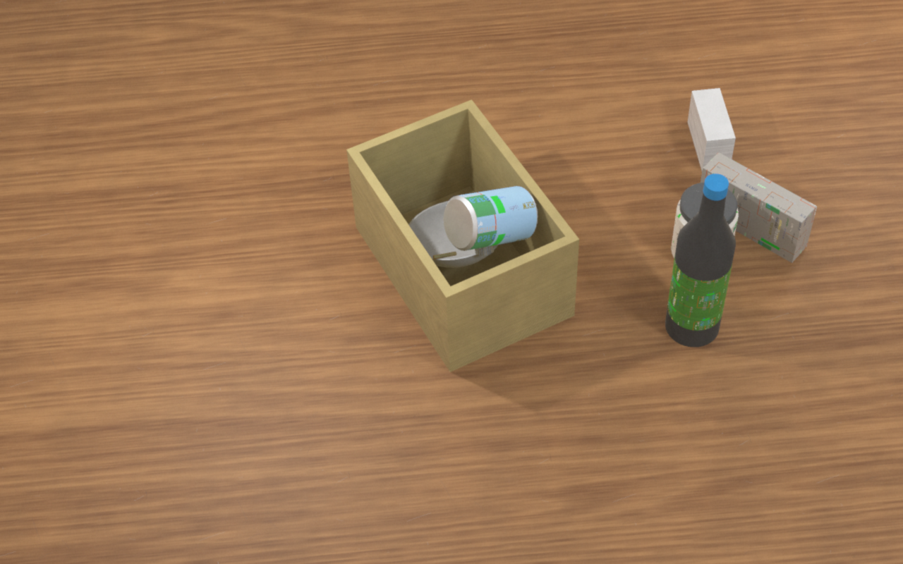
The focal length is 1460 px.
The spot at pixel (759,402) appears at a camera distance of 1.98 metres.
The camera is separated from the spot at pixel (398,115) by 2.33 metres.
Judging by eye, the can located at (490,218) is 1.93 metres from the camera.
